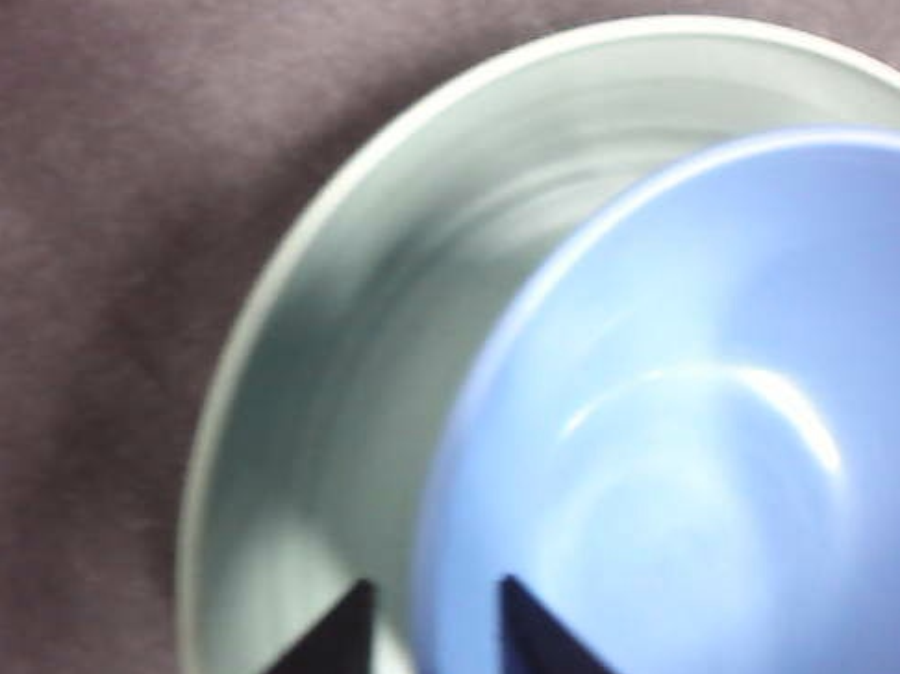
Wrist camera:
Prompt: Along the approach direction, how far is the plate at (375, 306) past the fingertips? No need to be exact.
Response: Approx. 2 inches.

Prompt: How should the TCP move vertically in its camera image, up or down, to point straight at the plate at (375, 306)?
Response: In the picture, up.

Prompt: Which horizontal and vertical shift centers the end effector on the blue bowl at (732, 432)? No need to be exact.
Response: Needs 2 inches right and 0 inches up to point at the blue bowl at (732, 432).

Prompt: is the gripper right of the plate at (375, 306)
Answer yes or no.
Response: Yes.

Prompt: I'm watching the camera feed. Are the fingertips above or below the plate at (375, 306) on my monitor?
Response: In the image, the fingertips are below the plate at (375, 306).

